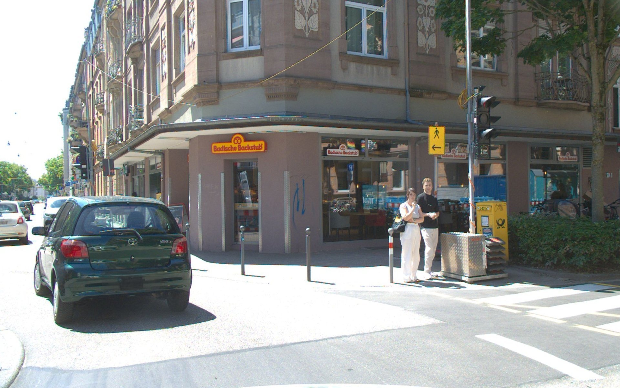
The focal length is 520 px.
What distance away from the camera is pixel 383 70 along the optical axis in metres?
15.1

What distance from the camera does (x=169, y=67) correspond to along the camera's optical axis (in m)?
18.0

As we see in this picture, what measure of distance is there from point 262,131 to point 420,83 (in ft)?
17.3

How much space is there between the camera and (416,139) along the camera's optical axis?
15400mm

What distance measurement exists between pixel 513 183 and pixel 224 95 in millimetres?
9573

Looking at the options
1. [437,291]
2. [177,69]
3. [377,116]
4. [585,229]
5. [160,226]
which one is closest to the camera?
[160,226]

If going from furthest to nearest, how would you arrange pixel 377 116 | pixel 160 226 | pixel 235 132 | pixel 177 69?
pixel 177 69 → pixel 377 116 → pixel 235 132 → pixel 160 226

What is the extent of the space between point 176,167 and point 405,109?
801cm

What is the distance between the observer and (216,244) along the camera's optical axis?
560 inches

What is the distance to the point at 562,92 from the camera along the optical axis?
18.1 m

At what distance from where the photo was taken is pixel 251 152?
45.0 feet

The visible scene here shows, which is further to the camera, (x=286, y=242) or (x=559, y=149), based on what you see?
(x=559, y=149)

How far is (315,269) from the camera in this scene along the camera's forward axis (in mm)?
10944

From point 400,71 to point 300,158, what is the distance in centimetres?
423

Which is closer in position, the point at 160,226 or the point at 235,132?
the point at 160,226

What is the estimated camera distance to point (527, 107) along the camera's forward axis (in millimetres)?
17501

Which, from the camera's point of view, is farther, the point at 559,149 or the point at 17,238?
the point at 559,149

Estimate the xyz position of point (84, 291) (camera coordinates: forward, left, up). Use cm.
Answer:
(576, 255, -106)

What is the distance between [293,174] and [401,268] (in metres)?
4.69

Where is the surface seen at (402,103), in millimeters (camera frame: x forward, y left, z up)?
(15289, -2566, 2438)

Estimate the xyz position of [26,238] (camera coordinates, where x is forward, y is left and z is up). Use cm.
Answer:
(1777, 983, -154)

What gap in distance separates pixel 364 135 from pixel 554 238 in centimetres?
570

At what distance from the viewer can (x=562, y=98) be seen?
706 inches
